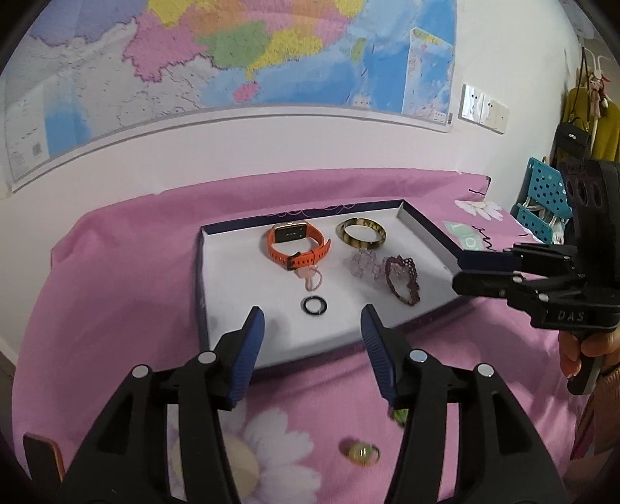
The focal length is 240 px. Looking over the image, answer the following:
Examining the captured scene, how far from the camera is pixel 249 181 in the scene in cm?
34.8

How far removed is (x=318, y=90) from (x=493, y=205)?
0.49 m

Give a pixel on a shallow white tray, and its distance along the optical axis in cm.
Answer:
[233, 271], 24.8 cm

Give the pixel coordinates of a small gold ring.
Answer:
[360,454]

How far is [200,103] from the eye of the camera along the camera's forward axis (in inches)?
10.25

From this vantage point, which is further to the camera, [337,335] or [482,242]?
[482,242]

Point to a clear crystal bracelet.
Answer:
[362,263]

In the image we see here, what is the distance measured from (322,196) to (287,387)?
0.31 metres

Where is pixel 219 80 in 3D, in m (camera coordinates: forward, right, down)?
(0.249, -0.128, -0.233)

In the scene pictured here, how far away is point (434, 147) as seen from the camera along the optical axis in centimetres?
44.0

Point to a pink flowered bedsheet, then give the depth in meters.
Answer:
(116, 302), 0.195 meters

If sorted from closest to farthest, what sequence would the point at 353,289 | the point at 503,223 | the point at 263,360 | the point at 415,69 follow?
the point at 263,360 < the point at 353,289 < the point at 415,69 < the point at 503,223

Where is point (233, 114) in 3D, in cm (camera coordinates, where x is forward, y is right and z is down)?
(28.9, -11.2, -19.4)

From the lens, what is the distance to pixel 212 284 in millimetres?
232

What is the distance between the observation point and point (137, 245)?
0.27 m

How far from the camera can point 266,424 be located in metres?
0.14

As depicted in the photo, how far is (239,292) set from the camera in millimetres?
229

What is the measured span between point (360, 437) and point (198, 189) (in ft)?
1.19

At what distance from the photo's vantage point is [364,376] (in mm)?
169

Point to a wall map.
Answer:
[233, 50]

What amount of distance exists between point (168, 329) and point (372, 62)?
46.1 cm

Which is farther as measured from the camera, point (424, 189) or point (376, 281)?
point (424, 189)
